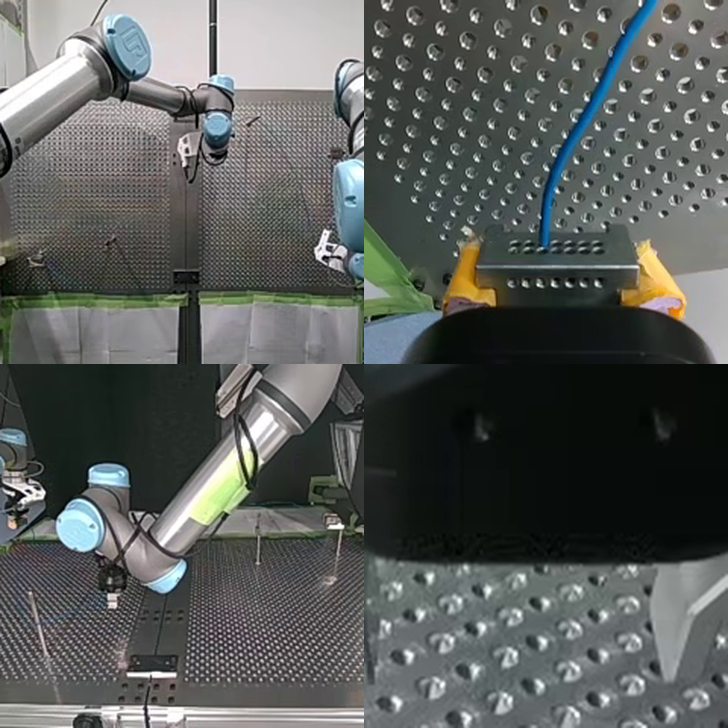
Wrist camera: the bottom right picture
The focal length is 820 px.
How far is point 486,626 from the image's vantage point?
0.848 ft

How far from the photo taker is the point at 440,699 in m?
0.228

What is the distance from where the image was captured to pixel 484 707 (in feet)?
0.753

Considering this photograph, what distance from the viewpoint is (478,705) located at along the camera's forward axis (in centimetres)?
23.0

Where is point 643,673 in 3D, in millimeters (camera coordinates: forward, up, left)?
(258, -40, -30)

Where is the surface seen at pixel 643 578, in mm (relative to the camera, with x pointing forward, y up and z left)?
(300, -12, -35)

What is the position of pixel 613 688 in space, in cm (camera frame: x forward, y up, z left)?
(24.9, -4.3, -2.0)

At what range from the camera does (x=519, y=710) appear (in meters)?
0.232

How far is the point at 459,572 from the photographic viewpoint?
27.7 cm

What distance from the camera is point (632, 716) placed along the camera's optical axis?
0.242 meters

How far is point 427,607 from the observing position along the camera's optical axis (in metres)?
0.259

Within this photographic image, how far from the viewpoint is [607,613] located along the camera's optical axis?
0.916ft
